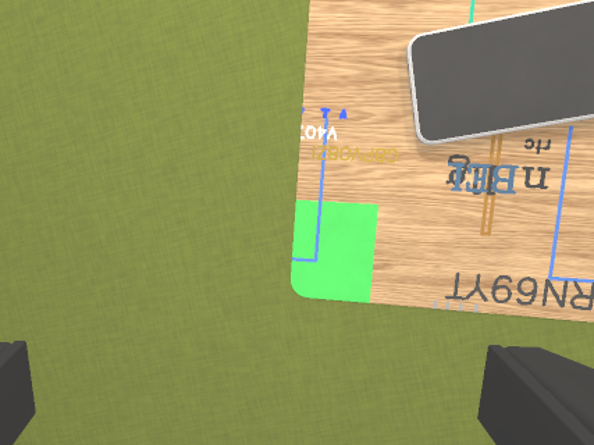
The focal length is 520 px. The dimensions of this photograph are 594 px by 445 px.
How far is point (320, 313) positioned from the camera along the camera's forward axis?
1.230 feet

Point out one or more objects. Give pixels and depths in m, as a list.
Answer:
- phone (537,68): 0.353 m

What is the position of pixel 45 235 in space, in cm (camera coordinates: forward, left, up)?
(38.5, 19.3, -1.0)

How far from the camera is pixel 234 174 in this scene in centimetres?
37.5

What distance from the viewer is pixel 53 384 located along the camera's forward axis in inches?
15.32

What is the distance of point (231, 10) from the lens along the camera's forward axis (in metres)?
0.371

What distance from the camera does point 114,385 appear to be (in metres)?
0.386

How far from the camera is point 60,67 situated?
379mm

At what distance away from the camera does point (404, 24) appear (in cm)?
36.4

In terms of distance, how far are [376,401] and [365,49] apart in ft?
0.797

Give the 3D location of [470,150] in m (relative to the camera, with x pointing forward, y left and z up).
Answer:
(0.365, -0.113, 0.046)

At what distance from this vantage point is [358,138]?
368 millimetres
